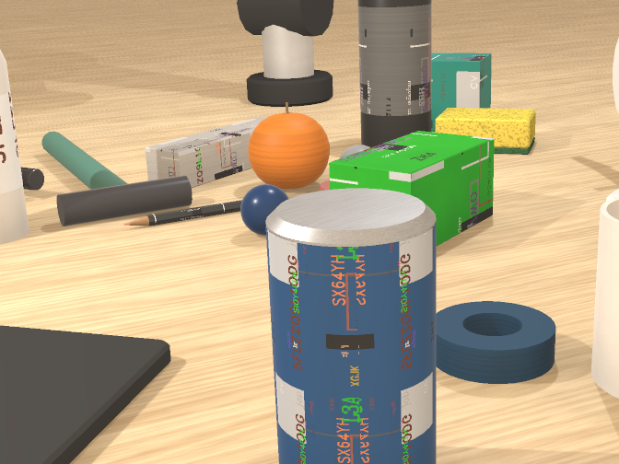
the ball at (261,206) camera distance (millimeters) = 718
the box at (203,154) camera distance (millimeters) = 895
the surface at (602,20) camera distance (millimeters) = 2238
